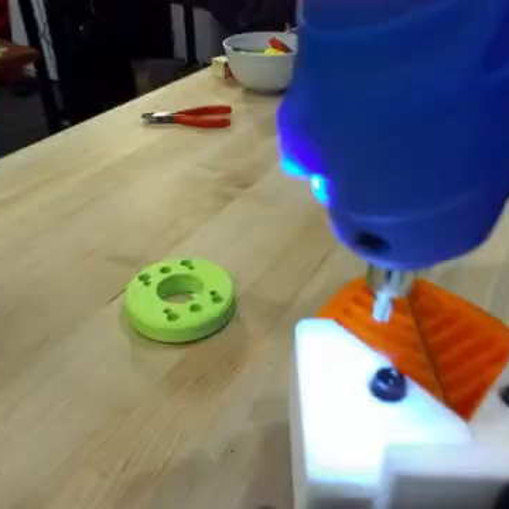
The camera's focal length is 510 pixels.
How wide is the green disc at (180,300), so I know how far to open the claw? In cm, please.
about 9.0 cm
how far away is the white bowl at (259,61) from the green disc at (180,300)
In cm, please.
about 51.6 cm
